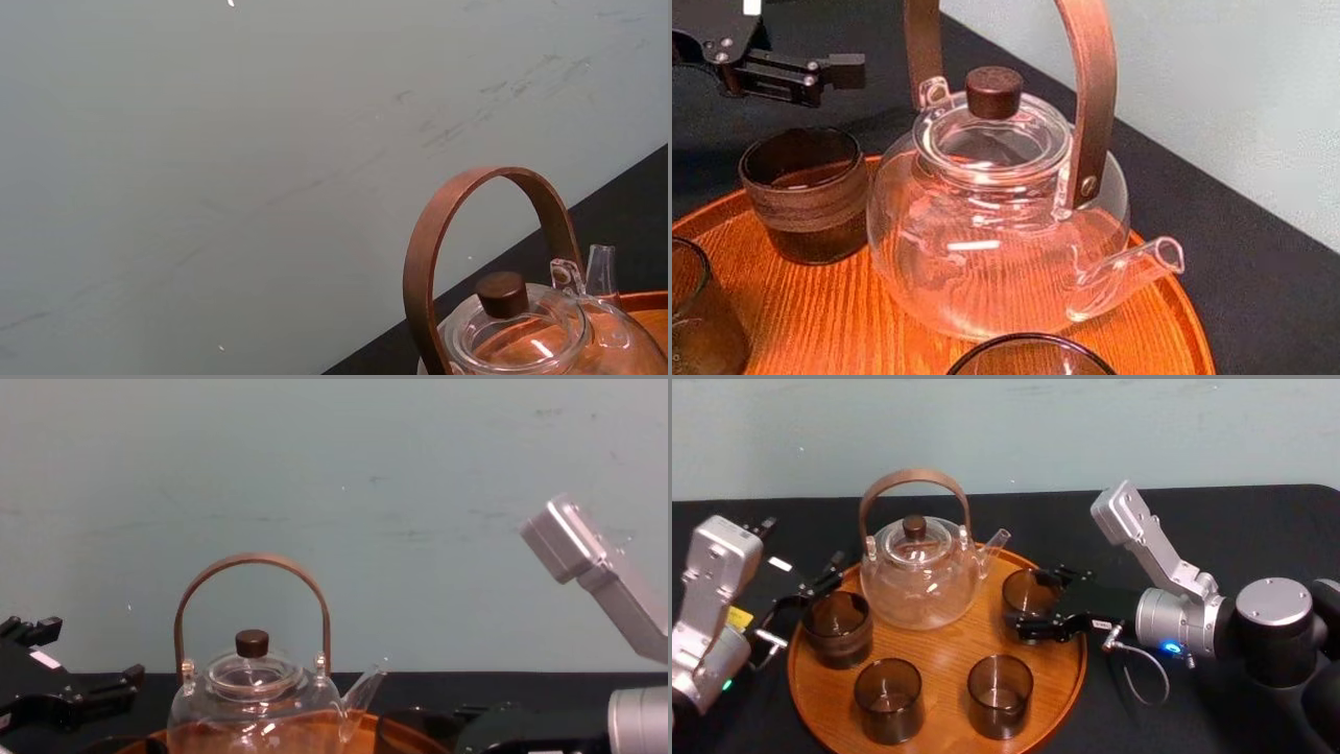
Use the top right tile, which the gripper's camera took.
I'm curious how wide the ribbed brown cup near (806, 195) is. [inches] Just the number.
2.7
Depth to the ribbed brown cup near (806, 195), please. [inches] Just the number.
10.9
